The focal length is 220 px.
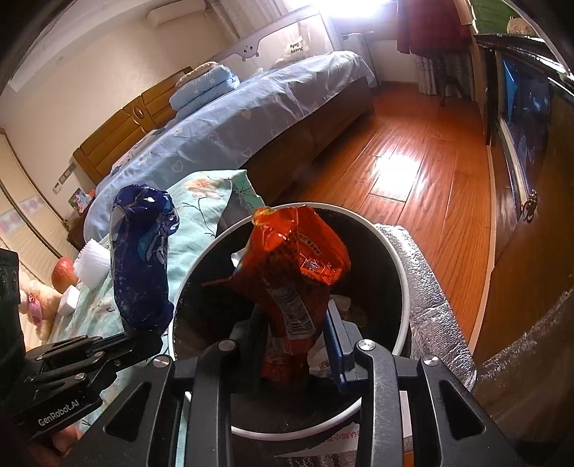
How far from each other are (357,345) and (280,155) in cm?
88.9

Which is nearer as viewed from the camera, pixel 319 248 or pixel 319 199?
pixel 319 248

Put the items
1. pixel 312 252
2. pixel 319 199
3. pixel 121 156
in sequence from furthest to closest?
pixel 121 156 > pixel 319 199 > pixel 312 252

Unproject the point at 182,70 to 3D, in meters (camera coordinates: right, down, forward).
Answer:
(-1.378, -2.219, 1.862)

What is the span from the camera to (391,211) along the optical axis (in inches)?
29.69

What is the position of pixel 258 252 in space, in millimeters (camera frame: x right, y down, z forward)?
(-12, 2, 78)

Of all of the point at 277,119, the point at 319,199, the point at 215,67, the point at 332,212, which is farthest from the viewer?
the point at 215,67

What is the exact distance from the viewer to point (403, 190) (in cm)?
79.5

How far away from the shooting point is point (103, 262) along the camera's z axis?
26.4 centimetres

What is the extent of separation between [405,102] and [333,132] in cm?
93.8

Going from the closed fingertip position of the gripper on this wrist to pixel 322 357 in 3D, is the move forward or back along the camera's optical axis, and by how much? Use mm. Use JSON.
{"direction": "forward", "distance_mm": 83}

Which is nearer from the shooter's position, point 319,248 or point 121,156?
point 319,248

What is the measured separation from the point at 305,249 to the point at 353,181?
920 millimetres

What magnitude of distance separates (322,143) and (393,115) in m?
0.713

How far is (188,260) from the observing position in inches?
9.06

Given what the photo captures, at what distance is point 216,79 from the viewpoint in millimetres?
1236

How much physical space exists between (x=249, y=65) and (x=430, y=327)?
2418 mm

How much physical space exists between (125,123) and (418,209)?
2.767 metres

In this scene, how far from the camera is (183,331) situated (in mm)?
176

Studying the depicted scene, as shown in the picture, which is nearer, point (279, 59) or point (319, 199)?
point (319, 199)

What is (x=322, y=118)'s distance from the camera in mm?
974

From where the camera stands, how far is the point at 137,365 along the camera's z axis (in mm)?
132

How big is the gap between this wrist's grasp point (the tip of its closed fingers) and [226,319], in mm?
128

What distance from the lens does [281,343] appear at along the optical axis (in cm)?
10.2

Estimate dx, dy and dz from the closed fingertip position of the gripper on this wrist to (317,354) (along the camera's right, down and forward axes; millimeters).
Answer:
(27, 78, 85)

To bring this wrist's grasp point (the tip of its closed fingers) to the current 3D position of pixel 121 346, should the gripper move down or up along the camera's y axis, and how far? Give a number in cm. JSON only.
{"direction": "down", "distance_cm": 2.7}

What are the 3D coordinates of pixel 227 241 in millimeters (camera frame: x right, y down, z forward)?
(-67, -5, 227)
